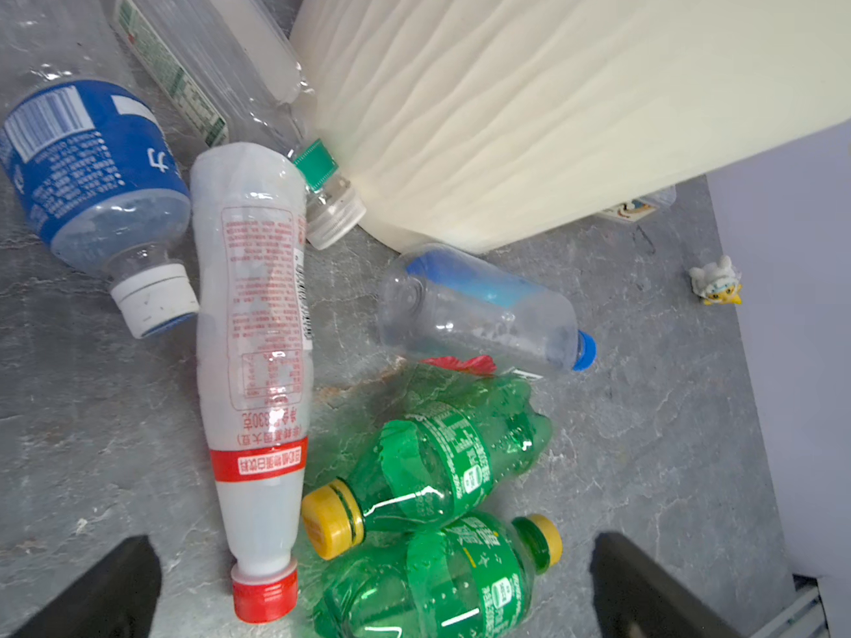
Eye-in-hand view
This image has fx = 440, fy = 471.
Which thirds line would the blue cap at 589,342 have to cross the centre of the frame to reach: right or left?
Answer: left
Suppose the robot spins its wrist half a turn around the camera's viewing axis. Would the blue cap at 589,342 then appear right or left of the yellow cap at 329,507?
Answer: left
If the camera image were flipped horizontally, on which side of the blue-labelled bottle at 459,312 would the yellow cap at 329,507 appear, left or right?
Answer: right
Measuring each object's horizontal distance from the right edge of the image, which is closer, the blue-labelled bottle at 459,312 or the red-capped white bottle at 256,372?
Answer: the blue-labelled bottle
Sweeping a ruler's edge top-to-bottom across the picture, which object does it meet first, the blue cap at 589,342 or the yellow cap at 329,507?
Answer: the blue cap
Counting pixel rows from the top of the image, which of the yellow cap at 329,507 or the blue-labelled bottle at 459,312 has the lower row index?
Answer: the blue-labelled bottle
